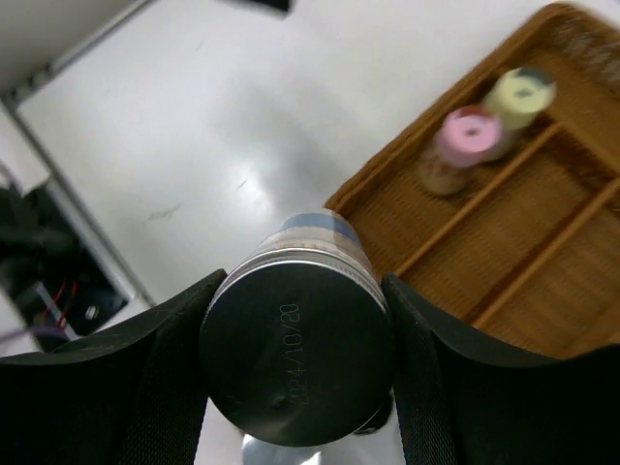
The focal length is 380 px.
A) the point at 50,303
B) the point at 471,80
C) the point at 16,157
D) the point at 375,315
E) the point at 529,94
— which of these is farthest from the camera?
the point at 16,157

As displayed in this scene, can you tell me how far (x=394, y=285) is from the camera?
4.96 inches

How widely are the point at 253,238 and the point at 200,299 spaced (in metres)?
0.342

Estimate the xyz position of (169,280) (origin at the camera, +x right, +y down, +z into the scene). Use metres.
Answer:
(-0.178, 0.060, 0.451)

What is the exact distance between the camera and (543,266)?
41.7cm

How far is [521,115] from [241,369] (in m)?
0.355

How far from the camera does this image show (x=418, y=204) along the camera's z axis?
443 mm

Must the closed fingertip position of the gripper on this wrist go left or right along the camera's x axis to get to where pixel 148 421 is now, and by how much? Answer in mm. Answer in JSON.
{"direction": "left", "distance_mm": 31}

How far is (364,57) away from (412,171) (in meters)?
0.172

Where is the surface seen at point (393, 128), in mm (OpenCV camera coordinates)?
(94, -126, 473)

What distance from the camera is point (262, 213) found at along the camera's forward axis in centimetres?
46.0

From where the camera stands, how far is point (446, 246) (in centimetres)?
43.0

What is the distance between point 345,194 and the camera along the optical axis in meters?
0.399

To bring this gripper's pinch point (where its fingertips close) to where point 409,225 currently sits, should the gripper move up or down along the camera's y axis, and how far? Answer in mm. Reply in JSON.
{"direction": "up", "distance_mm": 24}

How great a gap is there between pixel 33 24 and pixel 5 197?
12.22 inches

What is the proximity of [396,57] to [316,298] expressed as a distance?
0.475 metres

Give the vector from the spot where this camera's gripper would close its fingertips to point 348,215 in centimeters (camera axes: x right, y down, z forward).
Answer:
(4.0, -3.5, 28.5)

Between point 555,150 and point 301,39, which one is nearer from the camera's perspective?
point 555,150

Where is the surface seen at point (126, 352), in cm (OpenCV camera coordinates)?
(-3.7, 2.4, 7.3)

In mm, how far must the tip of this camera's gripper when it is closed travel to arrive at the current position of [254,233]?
315

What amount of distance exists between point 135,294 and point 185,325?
1.281 ft

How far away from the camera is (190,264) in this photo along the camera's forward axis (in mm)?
453

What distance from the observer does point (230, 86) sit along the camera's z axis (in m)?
0.502

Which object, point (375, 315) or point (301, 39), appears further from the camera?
point (301, 39)

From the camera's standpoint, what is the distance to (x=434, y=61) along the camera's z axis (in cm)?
49.0

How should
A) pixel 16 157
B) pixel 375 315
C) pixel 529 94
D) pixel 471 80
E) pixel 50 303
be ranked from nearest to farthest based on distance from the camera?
1. pixel 375 315
2. pixel 529 94
3. pixel 471 80
4. pixel 50 303
5. pixel 16 157

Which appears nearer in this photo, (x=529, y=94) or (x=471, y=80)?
(x=529, y=94)
